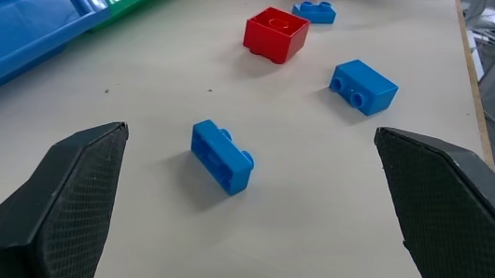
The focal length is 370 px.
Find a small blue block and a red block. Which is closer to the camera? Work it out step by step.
Small blue block: at (318, 14), depth ≈ 29.0 cm
Red block: at (275, 33), depth ≈ 23.0 cm
Compare the depths: 23.0 < 29.0
Closer to the camera: red block
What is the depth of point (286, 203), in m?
0.153
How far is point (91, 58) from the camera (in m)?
0.218
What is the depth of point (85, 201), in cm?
7.2
